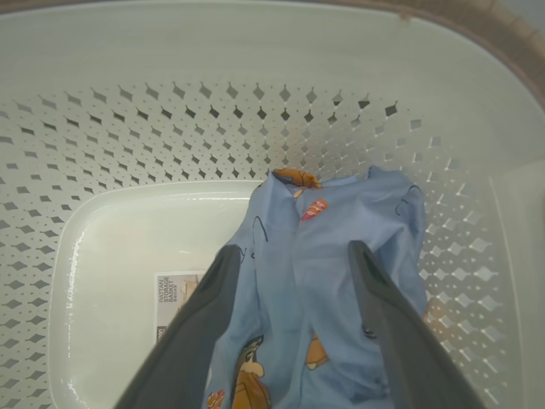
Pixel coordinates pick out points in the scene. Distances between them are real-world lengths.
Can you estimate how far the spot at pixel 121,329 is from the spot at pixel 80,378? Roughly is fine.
0.04 metres.

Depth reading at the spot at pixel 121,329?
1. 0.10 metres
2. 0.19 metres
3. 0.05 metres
2.

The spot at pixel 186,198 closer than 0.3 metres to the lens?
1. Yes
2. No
1.

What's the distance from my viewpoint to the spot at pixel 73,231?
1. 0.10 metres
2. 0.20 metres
2.

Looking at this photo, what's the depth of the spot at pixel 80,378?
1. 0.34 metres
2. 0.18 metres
2.

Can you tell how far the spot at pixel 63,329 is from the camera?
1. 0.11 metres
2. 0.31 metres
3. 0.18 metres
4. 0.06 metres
3.

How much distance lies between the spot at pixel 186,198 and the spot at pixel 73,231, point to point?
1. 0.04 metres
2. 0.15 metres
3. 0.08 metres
3.

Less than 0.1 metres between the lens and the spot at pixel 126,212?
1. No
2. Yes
1.

